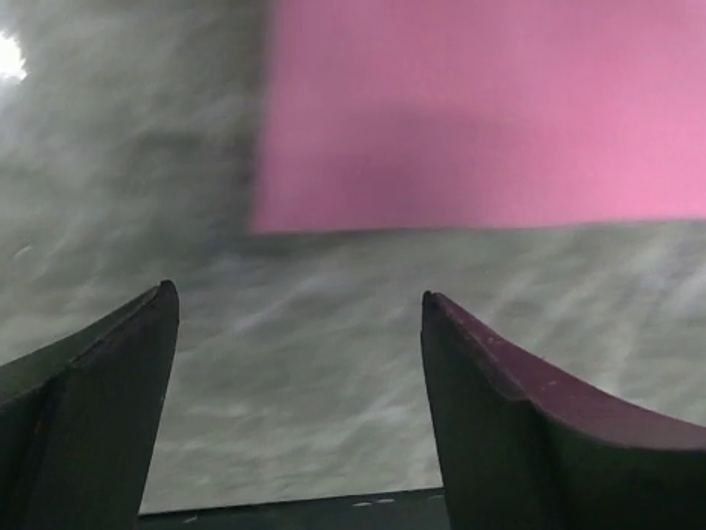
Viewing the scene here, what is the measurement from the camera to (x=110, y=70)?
0.454ft

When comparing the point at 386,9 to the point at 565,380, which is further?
the point at 386,9

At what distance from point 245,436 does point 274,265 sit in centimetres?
7.6

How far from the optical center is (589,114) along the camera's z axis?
18.9 cm

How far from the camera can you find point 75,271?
0.164 m

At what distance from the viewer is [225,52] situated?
0.145 m

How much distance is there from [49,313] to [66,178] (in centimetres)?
4.4

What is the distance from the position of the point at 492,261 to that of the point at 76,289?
0.136 meters

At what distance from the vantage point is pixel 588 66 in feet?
0.586

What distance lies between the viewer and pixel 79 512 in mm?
92

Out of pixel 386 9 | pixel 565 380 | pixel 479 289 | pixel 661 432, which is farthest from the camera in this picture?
pixel 479 289

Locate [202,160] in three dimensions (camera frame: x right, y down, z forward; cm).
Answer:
(-4.1, -2.8, 15.8)

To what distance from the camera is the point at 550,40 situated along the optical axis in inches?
6.70

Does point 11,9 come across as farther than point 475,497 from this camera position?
Yes

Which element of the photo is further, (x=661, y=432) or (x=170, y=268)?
(x=170, y=268)

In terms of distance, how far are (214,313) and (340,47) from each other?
90 millimetres

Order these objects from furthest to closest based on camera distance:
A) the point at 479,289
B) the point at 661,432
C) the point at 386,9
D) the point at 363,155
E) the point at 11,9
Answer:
the point at 479,289 > the point at 363,155 > the point at 386,9 > the point at 11,9 > the point at 661,432

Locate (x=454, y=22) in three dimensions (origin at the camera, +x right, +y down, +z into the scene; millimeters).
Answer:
(28, -66, 159)

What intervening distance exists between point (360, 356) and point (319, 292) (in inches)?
1.38

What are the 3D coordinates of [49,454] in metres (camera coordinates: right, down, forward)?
(-0.042, 0.026, 0.081)

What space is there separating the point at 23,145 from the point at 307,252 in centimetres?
8.5

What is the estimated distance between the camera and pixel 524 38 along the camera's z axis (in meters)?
0.168

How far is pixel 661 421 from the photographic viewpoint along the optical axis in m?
0.076
